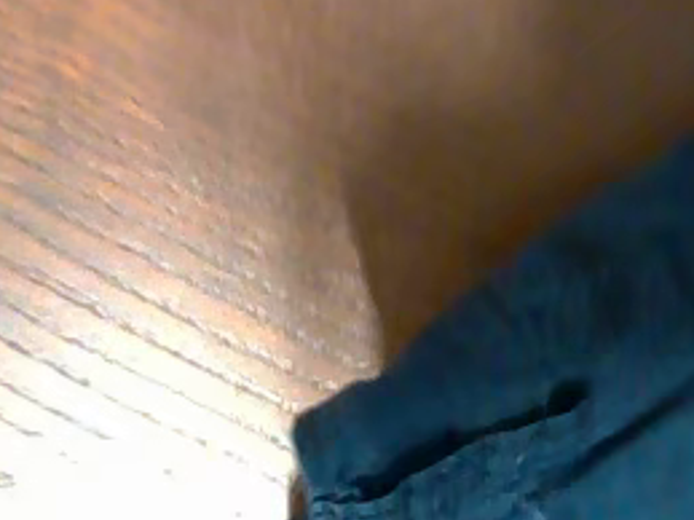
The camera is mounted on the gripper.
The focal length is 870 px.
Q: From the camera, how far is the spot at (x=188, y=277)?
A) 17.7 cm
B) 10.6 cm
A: A
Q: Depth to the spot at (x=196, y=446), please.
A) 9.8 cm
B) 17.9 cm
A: B
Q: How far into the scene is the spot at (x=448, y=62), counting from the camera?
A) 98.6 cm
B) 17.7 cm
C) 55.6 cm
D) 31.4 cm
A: B
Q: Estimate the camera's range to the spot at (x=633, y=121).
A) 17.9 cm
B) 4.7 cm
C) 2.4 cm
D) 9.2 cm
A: A
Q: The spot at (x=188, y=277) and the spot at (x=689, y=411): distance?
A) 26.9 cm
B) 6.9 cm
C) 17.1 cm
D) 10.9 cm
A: D
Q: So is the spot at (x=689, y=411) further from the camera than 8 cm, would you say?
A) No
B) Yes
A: B
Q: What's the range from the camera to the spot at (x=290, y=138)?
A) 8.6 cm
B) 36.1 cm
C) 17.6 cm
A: C
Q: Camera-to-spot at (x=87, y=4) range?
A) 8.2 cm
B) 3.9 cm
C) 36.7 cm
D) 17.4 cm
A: D
